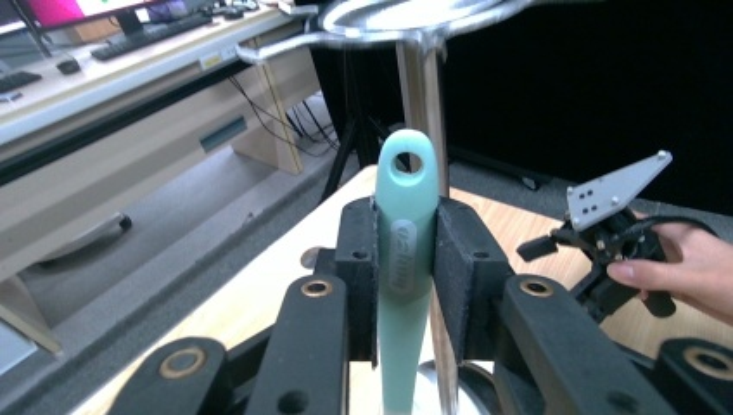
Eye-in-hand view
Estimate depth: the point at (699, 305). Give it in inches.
12.8
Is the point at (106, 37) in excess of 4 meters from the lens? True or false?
false
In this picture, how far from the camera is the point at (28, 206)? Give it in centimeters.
113.9
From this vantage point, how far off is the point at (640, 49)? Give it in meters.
1.105
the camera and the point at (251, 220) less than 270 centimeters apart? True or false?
true
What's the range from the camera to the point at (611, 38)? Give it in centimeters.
113.3
